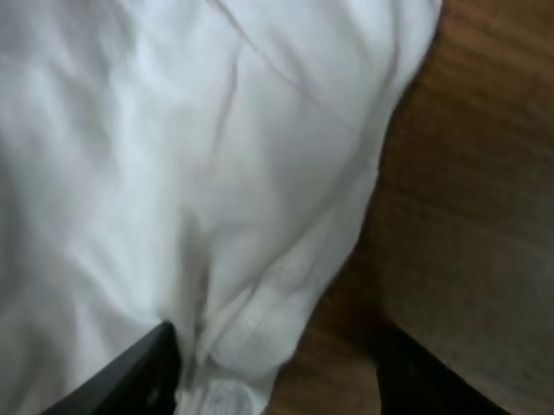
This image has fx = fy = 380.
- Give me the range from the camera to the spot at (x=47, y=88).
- 75 mm
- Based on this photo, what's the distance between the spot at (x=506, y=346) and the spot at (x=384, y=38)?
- 85 mm
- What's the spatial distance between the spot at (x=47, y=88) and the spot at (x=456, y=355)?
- 116 mm
